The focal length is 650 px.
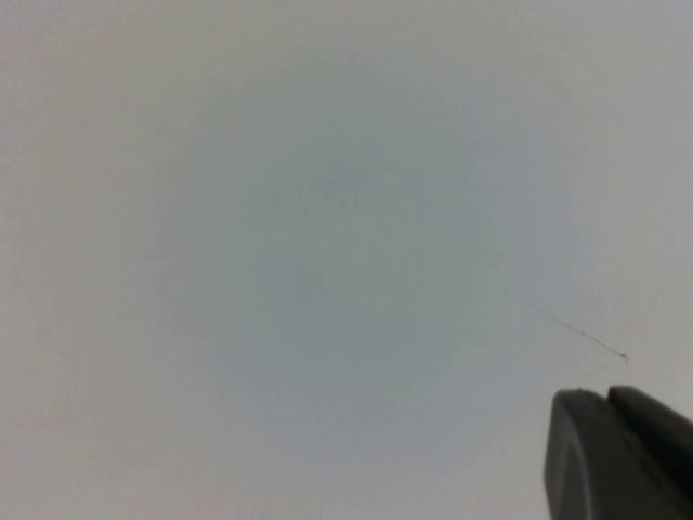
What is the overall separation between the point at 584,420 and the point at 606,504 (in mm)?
23

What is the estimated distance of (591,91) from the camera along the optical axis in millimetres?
258

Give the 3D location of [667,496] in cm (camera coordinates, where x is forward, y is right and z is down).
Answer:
(7.6, 3.8, 2.6)

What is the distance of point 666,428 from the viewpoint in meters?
0.09

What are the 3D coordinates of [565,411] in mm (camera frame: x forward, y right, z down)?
(103, 35, 22)

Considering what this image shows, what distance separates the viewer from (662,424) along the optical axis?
95 millimetres

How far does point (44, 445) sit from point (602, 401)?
9.15 inches

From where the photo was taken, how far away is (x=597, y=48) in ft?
0.84

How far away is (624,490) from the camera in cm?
7.7

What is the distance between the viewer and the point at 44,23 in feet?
0.78

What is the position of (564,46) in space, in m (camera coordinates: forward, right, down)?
(0.255, 0.086, -0.086)

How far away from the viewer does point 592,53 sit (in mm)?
256

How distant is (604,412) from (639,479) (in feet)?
0.07

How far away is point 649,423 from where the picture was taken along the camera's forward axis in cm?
9.6

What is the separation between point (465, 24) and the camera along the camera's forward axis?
0.821ft

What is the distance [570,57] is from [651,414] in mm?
192
